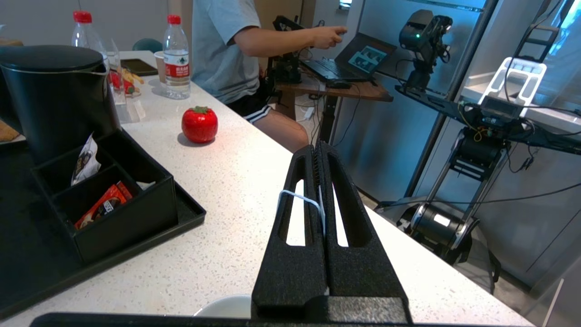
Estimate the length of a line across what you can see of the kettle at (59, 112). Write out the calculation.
Real size ≈ 16.4 cm
Edges: (58, 45), (60, 154)
Size in the image = √((60 − 58)² + (154 − 45)²) = 109 px
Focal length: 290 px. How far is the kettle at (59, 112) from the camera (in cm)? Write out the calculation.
Depth = focal length × real size ÷ size in the image = 290 × 16.4 ÷ 109 = 43.6 cm
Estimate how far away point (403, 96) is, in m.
1.48
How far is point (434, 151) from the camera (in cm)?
146.4
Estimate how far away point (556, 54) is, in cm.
134.0
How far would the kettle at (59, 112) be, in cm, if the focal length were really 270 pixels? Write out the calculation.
Depth = focal length × real size ÷ size in the image = 270 × 16.4 ÷ 109 = 40.6 cm
